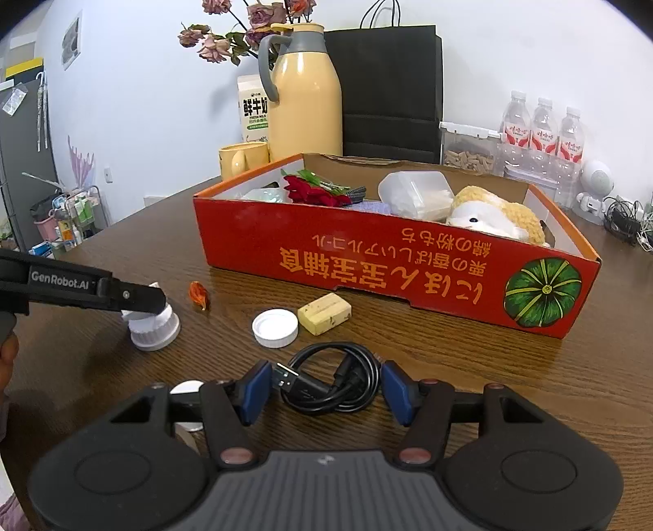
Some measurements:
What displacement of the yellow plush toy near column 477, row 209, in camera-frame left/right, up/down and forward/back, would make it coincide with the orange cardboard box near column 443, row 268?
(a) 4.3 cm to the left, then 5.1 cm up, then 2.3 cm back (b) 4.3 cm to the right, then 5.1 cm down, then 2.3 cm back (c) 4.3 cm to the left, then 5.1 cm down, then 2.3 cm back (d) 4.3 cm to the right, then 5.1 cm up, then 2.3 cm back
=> c
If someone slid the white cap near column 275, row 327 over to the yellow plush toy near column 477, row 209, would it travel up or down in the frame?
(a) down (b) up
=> b
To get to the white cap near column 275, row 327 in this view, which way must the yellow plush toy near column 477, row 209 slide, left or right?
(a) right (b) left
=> b
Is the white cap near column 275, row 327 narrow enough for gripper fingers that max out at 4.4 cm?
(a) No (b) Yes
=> b
